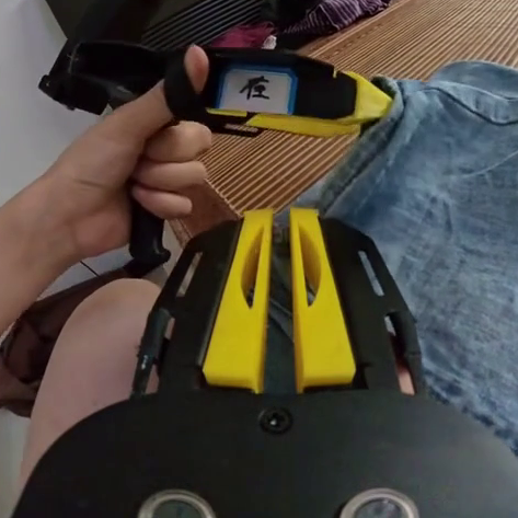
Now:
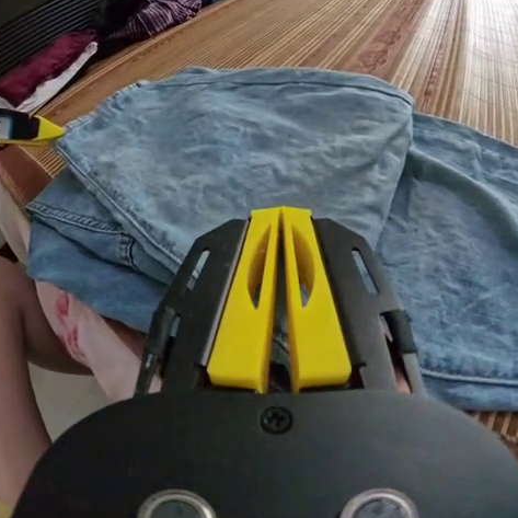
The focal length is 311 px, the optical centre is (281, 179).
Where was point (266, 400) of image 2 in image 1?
on the gripper
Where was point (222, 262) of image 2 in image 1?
on the gripper
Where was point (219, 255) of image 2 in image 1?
on the gripper
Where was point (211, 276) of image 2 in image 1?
on the gripper
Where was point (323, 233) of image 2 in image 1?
on the gripper
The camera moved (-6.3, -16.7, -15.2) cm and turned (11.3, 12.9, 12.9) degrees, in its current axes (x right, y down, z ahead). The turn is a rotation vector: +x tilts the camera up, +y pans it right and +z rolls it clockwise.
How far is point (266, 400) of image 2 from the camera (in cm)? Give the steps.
Same point in image 1: it moves with the camera, so can't triangulate
Depth by eye ≈ 4.8 cm
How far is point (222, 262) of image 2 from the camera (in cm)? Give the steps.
Same point in image 1: it moves with the camera, so can't triangulate
Depth by eye ≈ 8.9 cm
